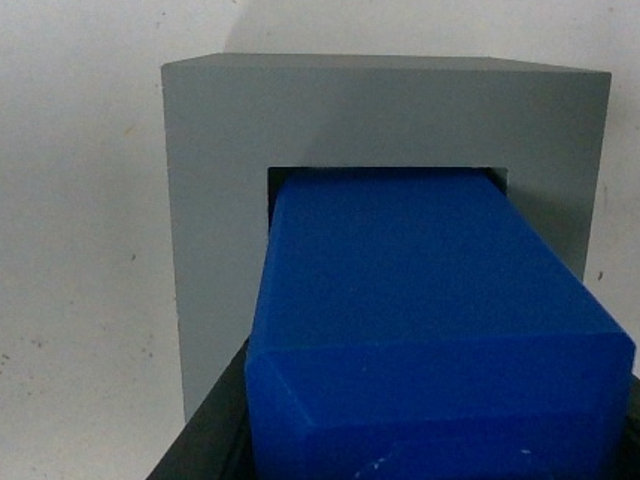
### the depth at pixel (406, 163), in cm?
Close to 12.1 centimetres.

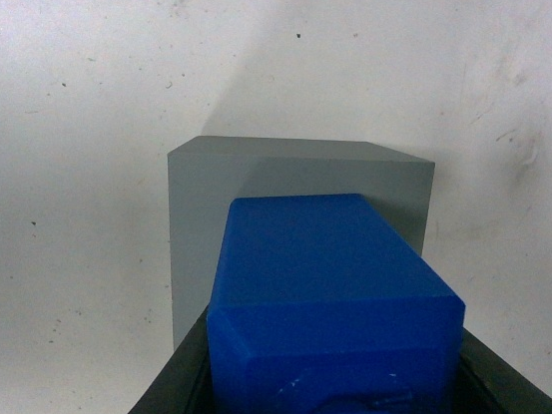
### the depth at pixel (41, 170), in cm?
Close to 20.0 centimetres.

